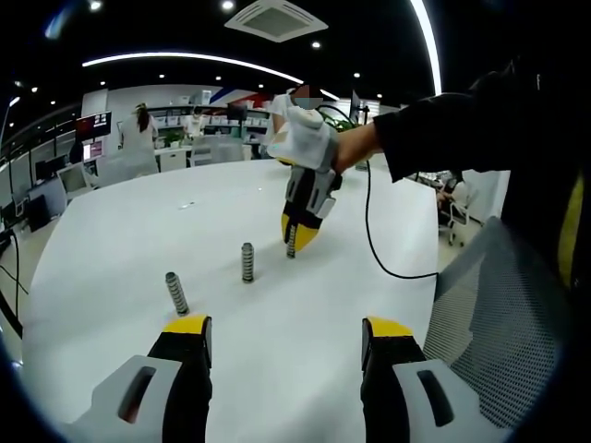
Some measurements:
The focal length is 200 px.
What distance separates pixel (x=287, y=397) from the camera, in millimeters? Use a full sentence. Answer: Along the camera's viewing axis, pixel (x=287, y=397) is 125 mm out.
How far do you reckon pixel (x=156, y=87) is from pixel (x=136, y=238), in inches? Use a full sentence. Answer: Pixel (x=136, y=238) lies at a distance from pixel (x=156, y=87) of about 219.0 in.
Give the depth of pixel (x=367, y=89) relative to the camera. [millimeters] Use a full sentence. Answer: Along the camera's viewing axis, pixel (x=367, y=89) is 4094 mm out.
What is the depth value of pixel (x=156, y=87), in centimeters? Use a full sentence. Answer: From where the picture was taken, pixel (x=156, y=87) is about 308.6 cm away.
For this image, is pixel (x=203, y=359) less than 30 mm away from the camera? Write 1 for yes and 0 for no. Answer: 0
